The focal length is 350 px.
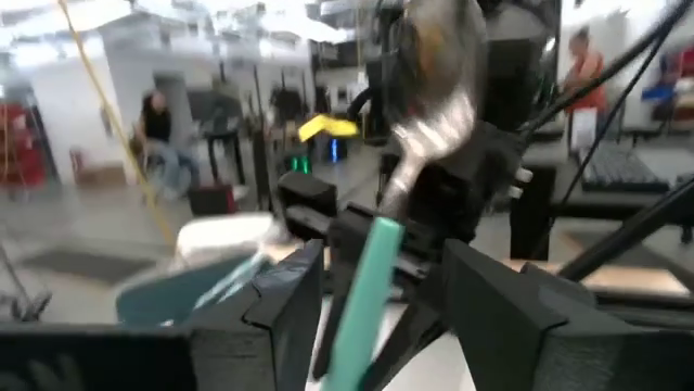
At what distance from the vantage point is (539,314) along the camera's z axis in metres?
0.062

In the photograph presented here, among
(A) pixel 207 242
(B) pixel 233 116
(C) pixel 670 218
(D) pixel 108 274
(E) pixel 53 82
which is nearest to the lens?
(C) pixel 670 218

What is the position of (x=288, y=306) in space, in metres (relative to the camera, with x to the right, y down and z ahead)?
(-0.012, 0.021, 0.067)

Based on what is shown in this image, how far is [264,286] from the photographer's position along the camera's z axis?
74 mm

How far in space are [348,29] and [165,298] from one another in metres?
4.652

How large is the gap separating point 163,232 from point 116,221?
3.067 ft

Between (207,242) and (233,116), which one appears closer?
(207,242)

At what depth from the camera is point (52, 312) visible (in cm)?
220.6

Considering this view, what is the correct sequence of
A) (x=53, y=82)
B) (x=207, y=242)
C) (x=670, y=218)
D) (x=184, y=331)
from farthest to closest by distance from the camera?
(x=53, y=82), (x=207, y=242), (x=670, y=218), (x=184, y=331)

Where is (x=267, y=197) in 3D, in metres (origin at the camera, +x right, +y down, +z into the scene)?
(-0.849, -0.014, 3.610)

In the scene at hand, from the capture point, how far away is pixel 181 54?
14.799ft

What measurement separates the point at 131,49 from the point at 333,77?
258.8 centimetres

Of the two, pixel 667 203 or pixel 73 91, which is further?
pixel 73 91

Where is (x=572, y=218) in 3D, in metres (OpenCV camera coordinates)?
(0.487, 0.045, 0.765)

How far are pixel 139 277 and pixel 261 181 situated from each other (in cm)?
140.2

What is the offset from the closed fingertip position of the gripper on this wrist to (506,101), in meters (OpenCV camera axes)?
(0.078, -0.074, 0.088)

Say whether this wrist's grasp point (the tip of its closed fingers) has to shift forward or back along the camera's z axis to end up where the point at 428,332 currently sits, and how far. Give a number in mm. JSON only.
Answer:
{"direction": "forward", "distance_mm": 68}

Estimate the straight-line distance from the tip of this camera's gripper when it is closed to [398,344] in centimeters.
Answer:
7.9

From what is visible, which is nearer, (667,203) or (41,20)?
(667,203)

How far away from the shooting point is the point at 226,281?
1.738 feet

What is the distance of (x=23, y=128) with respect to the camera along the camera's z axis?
453.2cm

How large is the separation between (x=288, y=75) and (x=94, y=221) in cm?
284.6

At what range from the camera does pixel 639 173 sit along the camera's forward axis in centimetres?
75.8

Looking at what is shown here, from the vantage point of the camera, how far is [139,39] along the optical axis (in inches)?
173.93

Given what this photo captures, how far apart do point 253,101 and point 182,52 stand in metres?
1.100

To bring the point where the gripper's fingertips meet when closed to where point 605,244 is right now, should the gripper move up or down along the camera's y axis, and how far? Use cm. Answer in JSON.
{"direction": "down", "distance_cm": 3.7}

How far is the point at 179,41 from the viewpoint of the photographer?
4.481 metres
